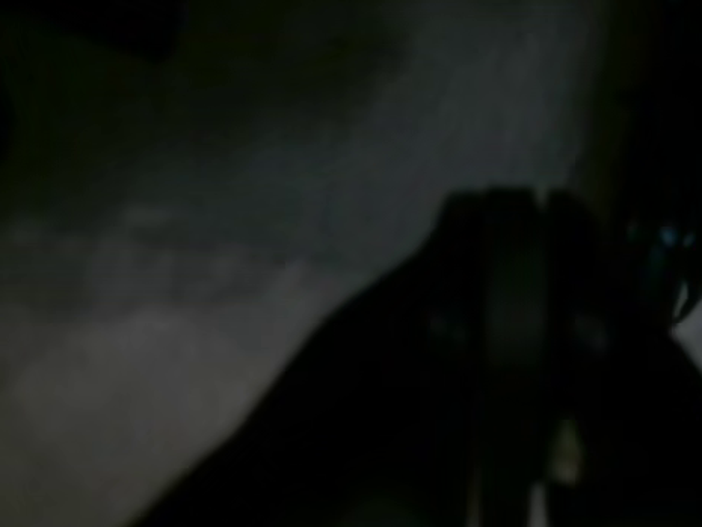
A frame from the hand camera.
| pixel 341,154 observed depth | 78.3 cm |
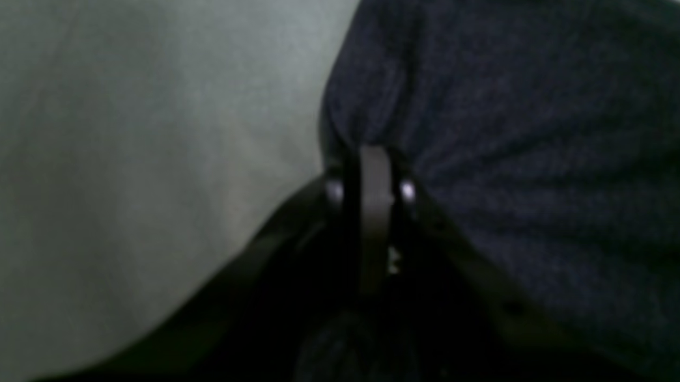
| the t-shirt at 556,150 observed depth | 11.0 cm |
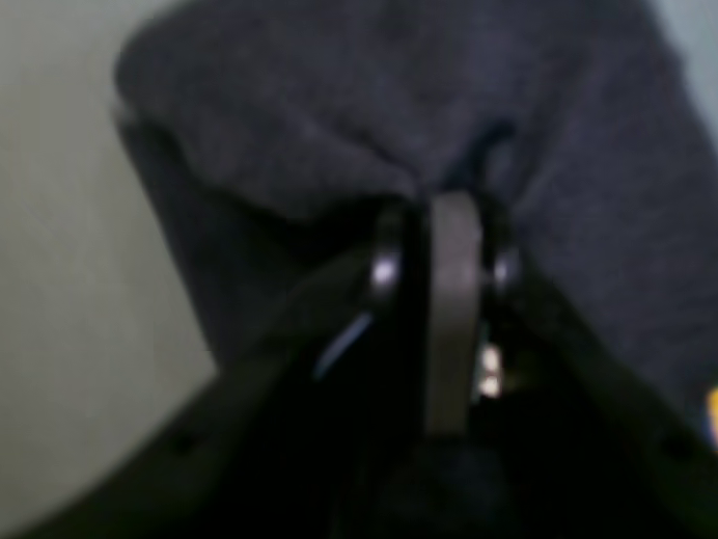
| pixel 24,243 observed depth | 16.7 cm |
